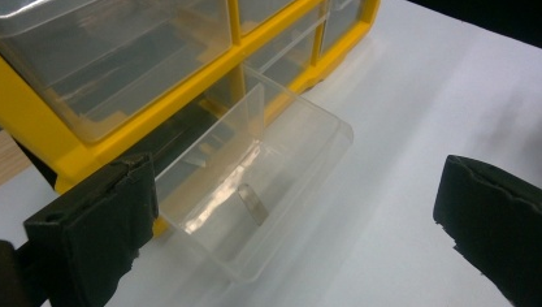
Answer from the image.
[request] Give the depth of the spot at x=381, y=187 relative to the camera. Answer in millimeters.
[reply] 273 mm
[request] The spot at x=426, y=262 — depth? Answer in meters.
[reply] 0.236 m
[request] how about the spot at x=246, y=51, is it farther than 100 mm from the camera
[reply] yes
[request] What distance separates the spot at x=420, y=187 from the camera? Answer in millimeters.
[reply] 274 mm
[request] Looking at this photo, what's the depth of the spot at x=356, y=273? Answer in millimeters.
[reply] 230 mm
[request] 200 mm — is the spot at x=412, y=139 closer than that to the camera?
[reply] no
